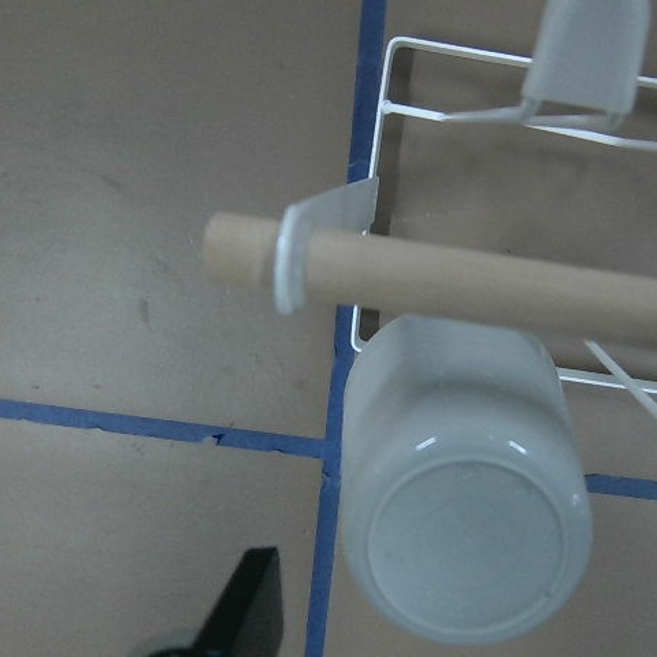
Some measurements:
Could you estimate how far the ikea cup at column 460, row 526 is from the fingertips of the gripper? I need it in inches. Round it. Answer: 1
